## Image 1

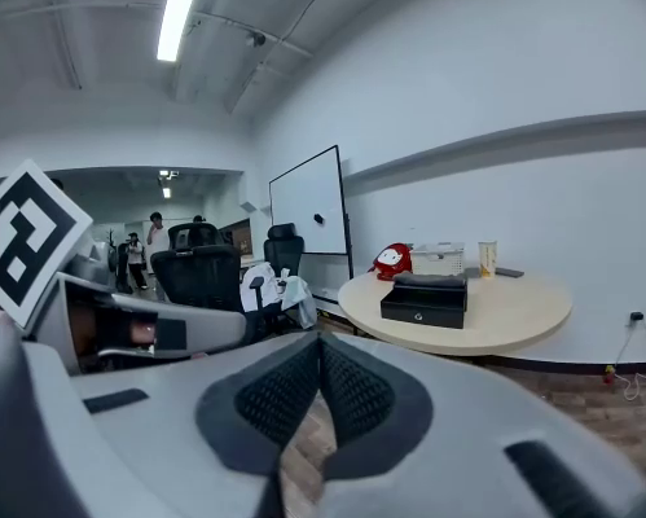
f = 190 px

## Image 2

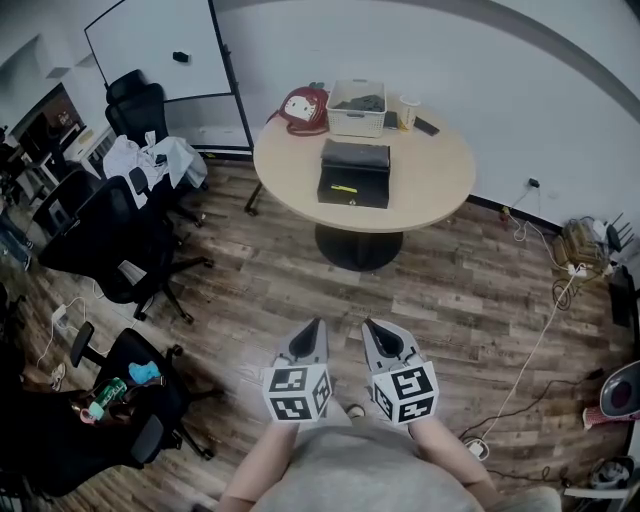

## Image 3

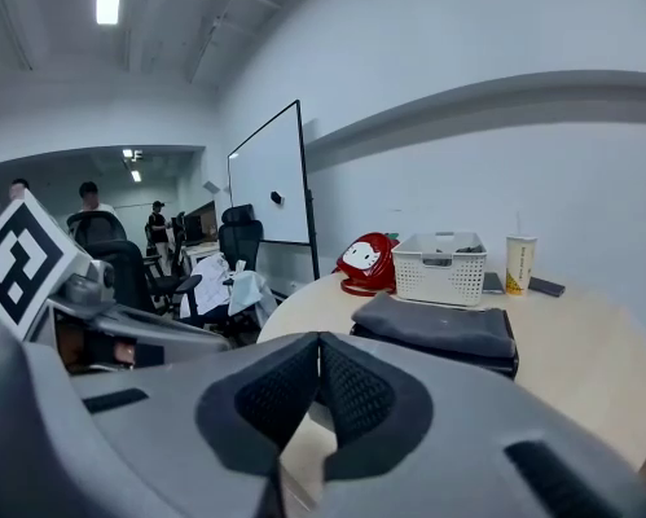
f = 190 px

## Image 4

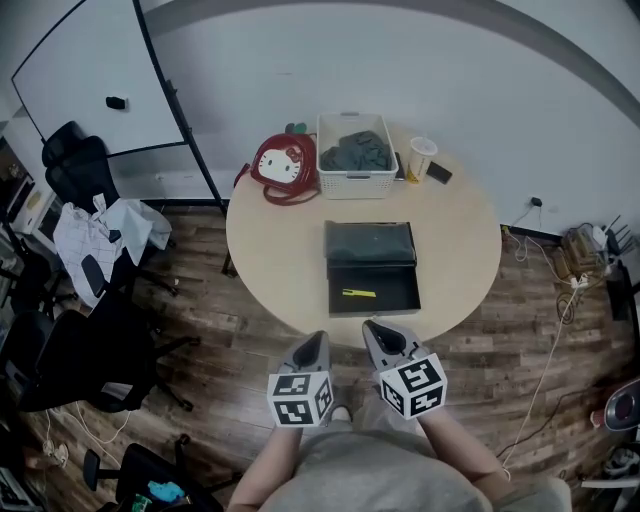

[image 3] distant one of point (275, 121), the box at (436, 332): point (275, 121)
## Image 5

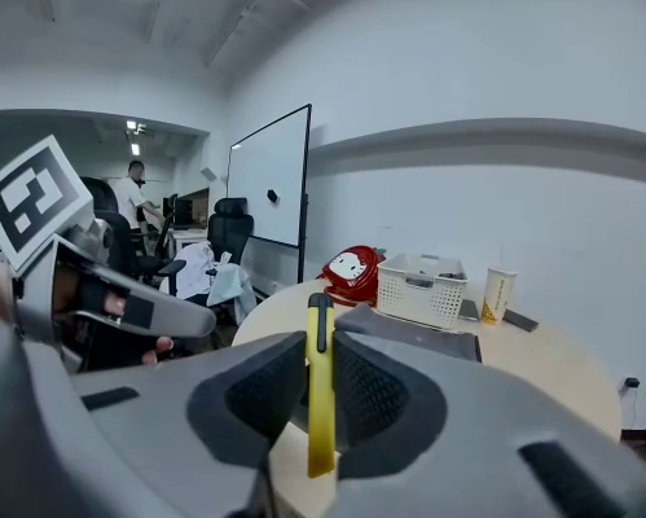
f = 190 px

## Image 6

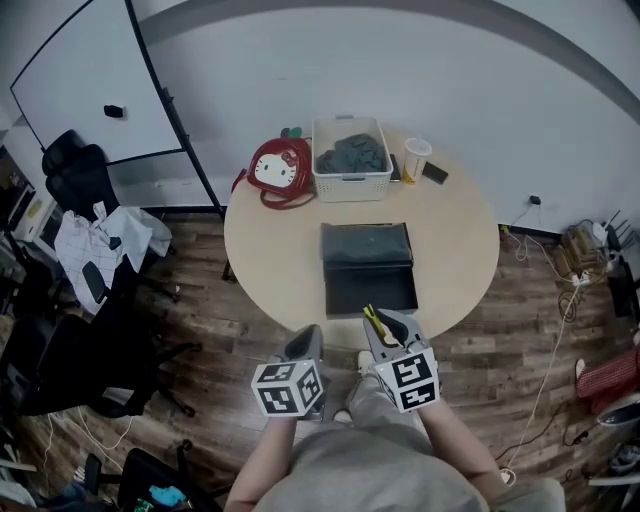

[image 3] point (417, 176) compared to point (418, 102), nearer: point (418, 102)
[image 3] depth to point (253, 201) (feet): 5.0
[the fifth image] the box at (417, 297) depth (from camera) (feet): 1.6
